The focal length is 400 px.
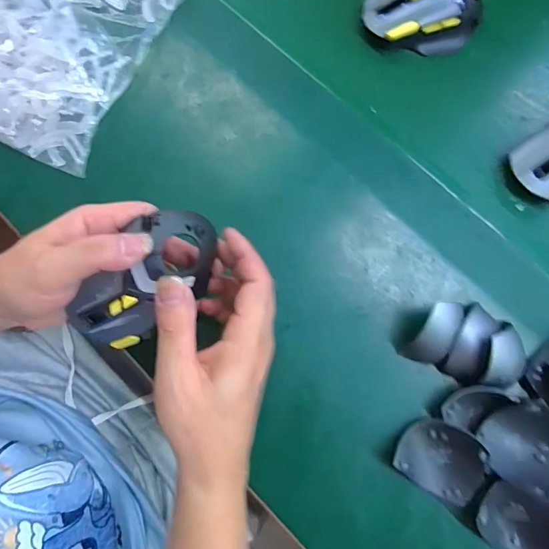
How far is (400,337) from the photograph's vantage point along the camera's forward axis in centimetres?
34.4

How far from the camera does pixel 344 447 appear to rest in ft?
1.115

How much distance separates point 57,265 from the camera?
0.228 metres

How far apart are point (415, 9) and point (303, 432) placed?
1.291 feet

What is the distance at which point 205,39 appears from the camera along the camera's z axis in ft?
1.239

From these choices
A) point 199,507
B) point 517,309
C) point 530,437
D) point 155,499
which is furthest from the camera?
point 155,499

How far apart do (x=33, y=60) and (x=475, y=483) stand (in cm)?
52.7

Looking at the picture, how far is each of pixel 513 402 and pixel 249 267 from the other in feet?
0.739

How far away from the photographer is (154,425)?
0.435 m

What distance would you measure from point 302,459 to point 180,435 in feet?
0.446

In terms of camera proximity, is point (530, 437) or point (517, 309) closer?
point (530, 437)

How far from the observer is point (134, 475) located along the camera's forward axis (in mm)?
400

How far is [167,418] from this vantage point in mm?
238

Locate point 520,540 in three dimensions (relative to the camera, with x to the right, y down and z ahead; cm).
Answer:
(18.3, 19.8, 32.4)

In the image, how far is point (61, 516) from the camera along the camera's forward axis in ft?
1.013

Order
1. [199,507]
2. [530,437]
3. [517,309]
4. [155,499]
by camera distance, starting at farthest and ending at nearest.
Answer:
[155,499] > [517,309] > [530,437] > [199,507]

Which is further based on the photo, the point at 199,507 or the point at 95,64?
the point at 95,64

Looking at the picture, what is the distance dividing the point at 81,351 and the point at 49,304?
23.2 cm

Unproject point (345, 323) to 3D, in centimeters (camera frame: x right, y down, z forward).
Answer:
(5.9, 4.0, 34.9)

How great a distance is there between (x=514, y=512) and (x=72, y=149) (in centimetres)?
48.0

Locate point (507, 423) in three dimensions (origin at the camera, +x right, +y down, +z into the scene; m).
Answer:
(0.177, 0.113, 0.325)

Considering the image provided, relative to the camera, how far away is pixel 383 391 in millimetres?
339

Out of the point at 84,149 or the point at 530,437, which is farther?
the point at 84,149
